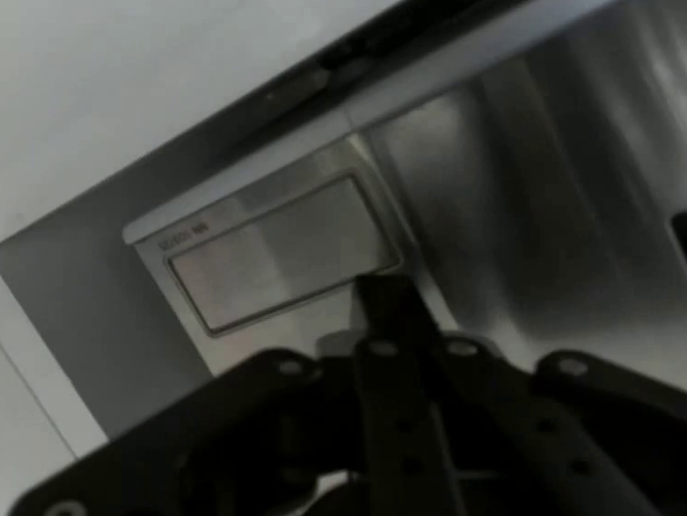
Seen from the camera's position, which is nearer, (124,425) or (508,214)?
(508,214)

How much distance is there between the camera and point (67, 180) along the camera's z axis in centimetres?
18.6

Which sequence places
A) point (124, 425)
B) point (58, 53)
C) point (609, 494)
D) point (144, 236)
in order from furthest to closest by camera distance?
point (58, 53) → point (124, 425) → point (144, 236) → point (609, 494)

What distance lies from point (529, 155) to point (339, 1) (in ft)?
0.186

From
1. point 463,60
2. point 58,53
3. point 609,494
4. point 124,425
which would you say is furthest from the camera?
point 58,53

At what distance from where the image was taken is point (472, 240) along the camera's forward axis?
174 millimetres

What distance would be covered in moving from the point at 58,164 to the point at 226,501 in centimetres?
12.0

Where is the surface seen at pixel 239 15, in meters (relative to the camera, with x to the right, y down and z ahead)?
(-0.025, -0.057, 0.156)

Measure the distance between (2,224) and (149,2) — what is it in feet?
1.329

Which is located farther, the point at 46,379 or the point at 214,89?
the point at 46,379

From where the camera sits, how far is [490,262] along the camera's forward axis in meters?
0.176

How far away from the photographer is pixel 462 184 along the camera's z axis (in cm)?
16.9

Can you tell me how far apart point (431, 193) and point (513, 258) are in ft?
0.085

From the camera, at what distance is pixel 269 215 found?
0.186 meters

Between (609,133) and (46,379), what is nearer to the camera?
(609,133)

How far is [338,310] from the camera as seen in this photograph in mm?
193

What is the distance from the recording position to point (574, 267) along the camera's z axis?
6.75 inches

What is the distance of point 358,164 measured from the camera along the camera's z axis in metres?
0.173

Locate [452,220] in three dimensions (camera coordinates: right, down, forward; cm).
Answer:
(2.7, -1.0, 17.3)

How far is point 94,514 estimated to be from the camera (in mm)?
83

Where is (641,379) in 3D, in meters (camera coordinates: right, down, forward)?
(0.051, 0.021, 0.125)

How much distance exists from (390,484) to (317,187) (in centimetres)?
10.5

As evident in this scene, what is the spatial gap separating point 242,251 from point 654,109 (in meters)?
0.108
